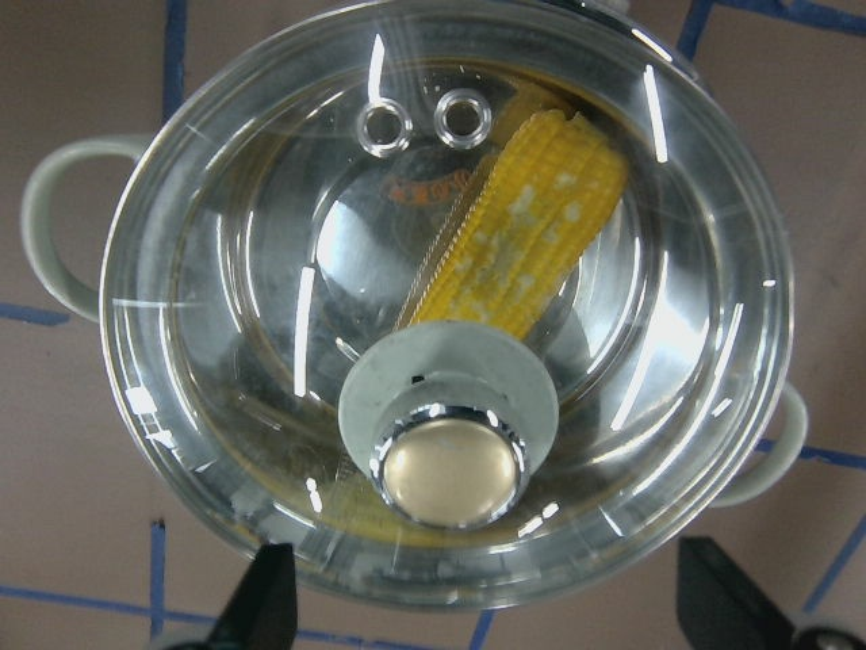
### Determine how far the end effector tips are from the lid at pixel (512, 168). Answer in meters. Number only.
0.148

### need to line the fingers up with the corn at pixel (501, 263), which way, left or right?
right

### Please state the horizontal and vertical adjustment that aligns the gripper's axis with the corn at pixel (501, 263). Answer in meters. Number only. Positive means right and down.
[0.014, -0.072]

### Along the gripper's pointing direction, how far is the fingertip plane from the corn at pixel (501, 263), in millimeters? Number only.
102

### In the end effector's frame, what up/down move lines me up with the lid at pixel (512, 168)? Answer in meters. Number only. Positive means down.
-0.109

